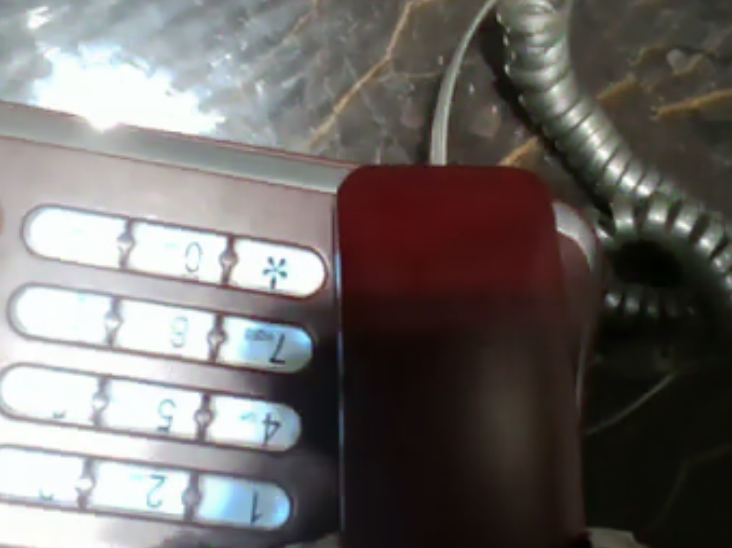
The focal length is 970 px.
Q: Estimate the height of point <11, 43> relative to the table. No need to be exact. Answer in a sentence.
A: Point <11, 43> is 0 in above the table.
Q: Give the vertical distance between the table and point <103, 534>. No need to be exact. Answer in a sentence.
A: Point <103, 534> is 2 in above the table.
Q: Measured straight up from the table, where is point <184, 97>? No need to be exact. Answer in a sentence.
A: Measured up from the table, point <184, 97> is at 0 in.
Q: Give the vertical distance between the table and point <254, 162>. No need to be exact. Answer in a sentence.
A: Point <254, 162> is 1 in above the table.
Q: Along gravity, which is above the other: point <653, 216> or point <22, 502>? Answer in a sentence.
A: Of point <653, 216> and point <22, 502>, point <22, 502> is higher.
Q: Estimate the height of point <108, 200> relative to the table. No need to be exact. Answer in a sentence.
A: Relative to the table, the height of point <108, 200> is 1 in.
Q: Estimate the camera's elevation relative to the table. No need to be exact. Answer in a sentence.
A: The lens's height over the table is 10 in.
